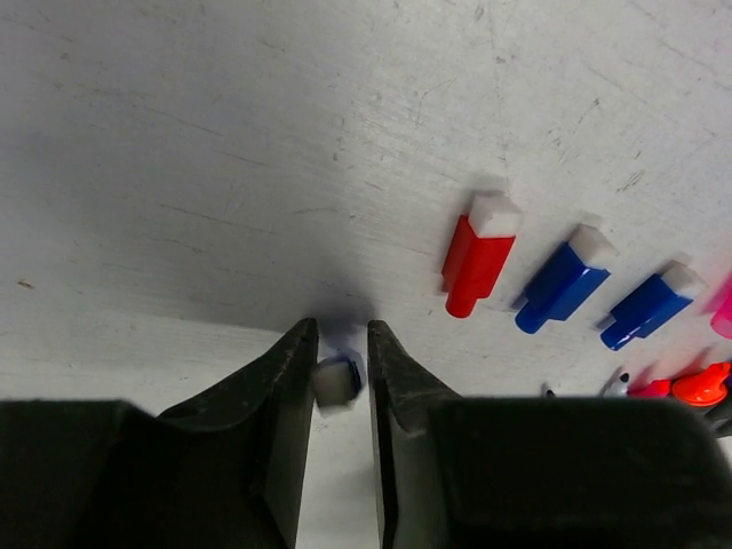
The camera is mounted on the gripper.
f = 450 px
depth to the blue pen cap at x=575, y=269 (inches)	5.5
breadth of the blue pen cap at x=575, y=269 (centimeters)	1.7
